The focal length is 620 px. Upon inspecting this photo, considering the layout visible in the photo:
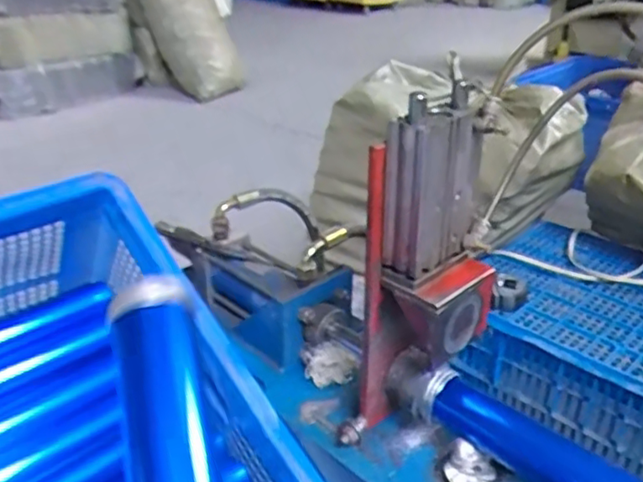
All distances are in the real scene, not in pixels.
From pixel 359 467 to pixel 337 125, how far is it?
72.1 centimetres

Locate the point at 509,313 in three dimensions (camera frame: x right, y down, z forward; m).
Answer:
(0.331, 0.128, 1.086)

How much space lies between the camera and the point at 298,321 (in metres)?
0.737

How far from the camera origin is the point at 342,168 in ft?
4.376

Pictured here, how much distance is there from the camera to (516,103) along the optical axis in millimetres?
1077

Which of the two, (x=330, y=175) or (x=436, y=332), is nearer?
(x=436, y=332)

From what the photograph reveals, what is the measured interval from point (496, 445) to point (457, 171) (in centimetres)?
28.2

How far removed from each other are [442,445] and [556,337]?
0.471 meters

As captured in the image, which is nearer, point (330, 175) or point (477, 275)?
point (477, 275)

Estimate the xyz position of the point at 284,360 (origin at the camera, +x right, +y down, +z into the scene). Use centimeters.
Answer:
(-4.5, 14.7, 75.8)

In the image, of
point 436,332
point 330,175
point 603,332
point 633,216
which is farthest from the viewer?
point 330,175

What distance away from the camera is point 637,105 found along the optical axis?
119.3 cm

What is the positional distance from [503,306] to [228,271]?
0.517m

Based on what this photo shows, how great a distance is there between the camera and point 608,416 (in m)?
0.980

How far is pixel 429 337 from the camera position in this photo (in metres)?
0.557

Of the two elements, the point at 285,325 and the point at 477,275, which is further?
the point at 285,325

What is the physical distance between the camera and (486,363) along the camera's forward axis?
3.691 feet

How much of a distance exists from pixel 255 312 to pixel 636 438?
0.634 m

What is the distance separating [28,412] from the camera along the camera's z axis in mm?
802

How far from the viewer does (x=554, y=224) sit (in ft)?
4.645

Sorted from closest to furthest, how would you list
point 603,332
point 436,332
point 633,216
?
point 436,332
point 603,332
point 633,216

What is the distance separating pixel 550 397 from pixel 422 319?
0.612m

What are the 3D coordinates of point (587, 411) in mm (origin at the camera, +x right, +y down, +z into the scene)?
(431, 276, 1003)
